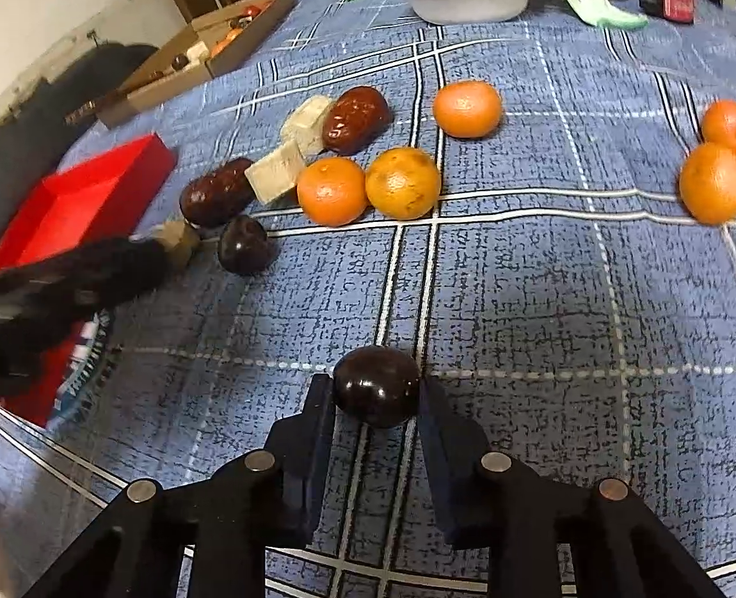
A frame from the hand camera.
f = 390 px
- Can you tell how far the surface at 185,28 is from the camera? Answer in a sentence.
- I'd estimate 0.521 meters.
- is the surface at 360,409 behind the surface at 510,117 depth-wise
(Y/N)
- N
- Which object, the surface at 93,420 or the surface at 174,203, has more distance to the camera? Tell me briefly.
- Probably the surface at 174,203.
- Is the camera more than 0.13 meters away from the surface at 456,505? (Y/N)
- N
